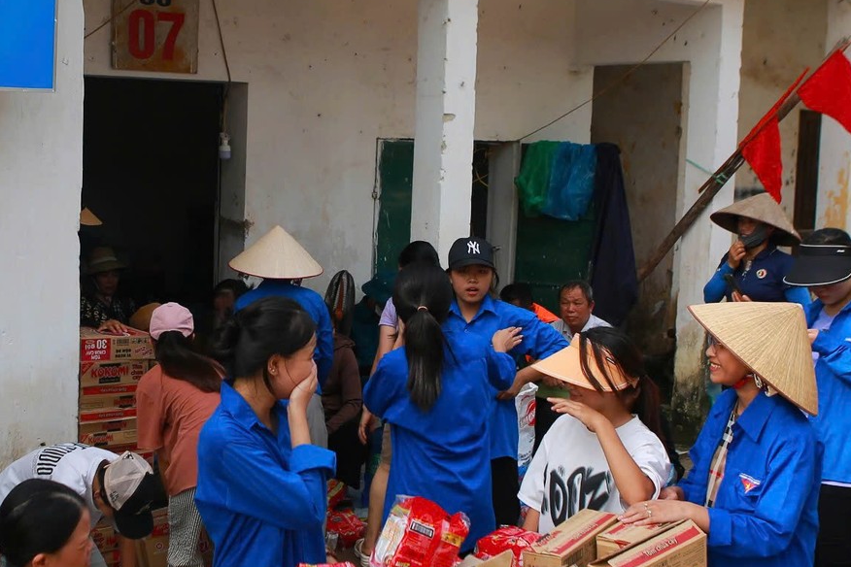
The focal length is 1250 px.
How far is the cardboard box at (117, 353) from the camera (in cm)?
611.3
